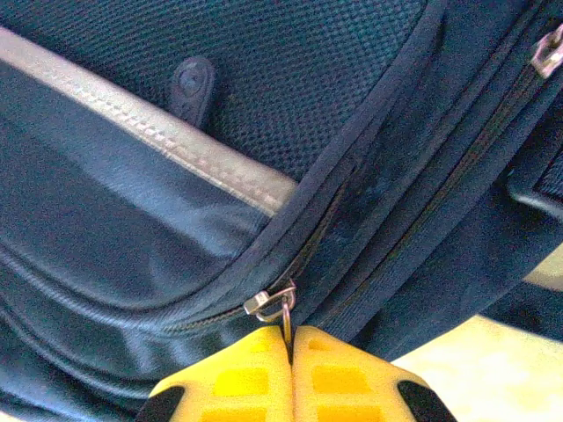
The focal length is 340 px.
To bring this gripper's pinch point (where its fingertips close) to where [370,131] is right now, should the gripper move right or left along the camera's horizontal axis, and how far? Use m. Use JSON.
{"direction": "right", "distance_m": 0.023}

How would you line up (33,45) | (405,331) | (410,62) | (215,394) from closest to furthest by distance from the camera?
(215,394)
(410,62)
(33,45)
(405,331)

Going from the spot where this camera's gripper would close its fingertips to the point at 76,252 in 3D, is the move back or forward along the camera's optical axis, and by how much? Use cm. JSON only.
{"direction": "forward", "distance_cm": 2.5}

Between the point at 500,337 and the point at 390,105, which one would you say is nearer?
the point at 390,105

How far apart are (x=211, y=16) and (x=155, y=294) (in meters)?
0.091

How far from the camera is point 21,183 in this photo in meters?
0.123

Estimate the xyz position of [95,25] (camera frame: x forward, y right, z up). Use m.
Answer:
(0.119, -0.066, 0.066)

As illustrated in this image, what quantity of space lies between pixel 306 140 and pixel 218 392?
0.069m

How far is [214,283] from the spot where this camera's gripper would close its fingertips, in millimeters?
28

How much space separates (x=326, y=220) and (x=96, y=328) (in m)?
0.093

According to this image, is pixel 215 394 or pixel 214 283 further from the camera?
pixel 214 283

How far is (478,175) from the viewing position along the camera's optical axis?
4.57 inches

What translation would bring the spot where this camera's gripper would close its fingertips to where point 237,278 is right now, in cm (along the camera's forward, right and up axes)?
(0.6, -1.5, 1.7)

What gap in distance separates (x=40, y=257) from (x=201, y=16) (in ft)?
0.326

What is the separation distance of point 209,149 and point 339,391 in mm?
75

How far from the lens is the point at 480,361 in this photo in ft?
0.530

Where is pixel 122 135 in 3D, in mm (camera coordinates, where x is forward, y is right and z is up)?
(113, -53, 25)

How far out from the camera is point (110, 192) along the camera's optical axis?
11.9 centimetres

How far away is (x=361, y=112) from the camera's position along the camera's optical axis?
9.6 cm

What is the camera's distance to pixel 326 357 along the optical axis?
0.241 ft

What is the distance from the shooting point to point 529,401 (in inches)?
6.05

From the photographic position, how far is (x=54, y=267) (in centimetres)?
11.8

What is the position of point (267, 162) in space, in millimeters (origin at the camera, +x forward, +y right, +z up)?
(102, -5, 15)

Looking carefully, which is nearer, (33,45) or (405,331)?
(33,45)

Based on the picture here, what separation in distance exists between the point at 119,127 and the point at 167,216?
0.111 ft

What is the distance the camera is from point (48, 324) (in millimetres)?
128

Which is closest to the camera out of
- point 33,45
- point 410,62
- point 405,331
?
point 410,62
